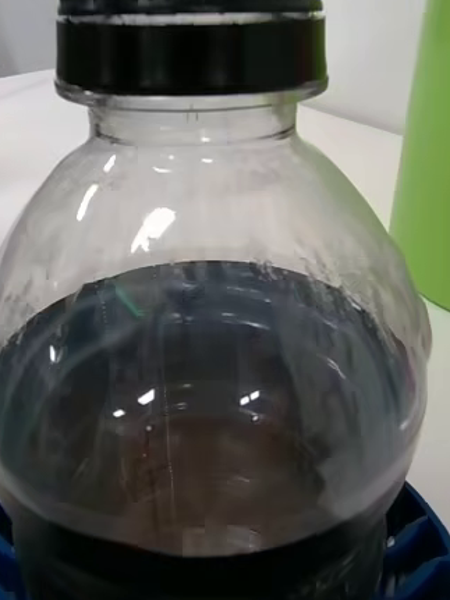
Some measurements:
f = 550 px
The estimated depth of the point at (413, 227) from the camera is 30.7 cm.
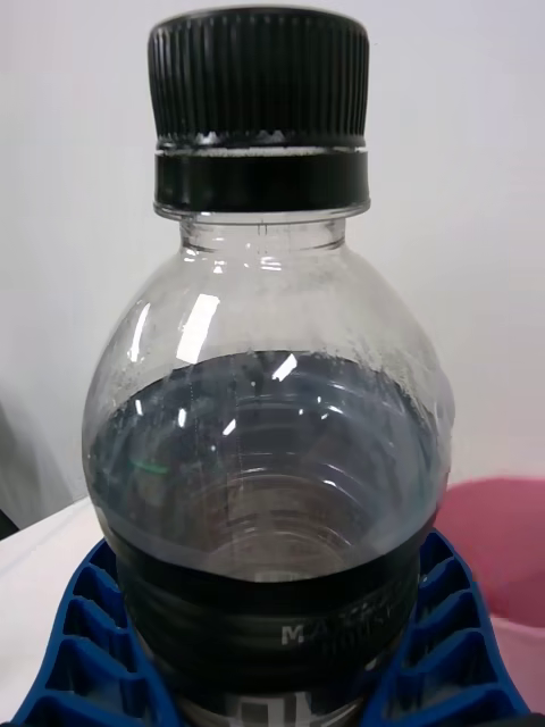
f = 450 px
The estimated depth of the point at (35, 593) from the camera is 70.0 cm.
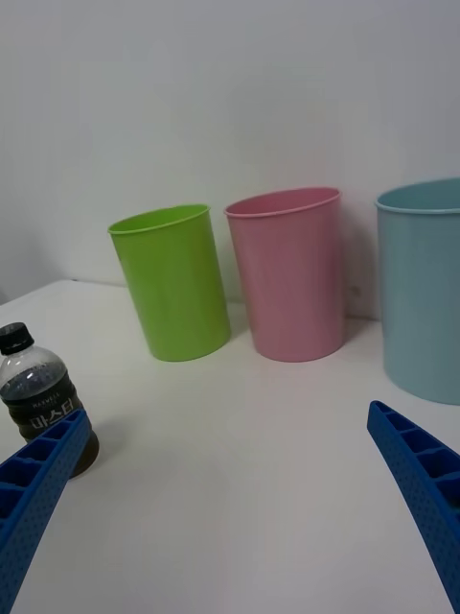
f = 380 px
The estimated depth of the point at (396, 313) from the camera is 42.7 cm.
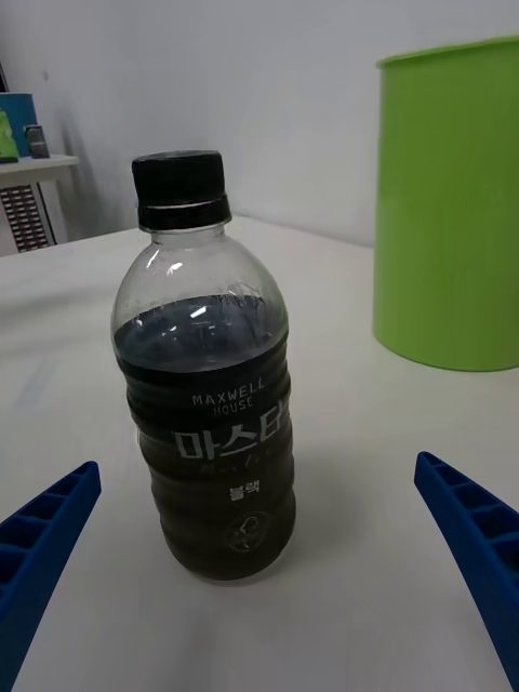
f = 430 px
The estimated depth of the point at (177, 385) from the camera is 14.4 cm.
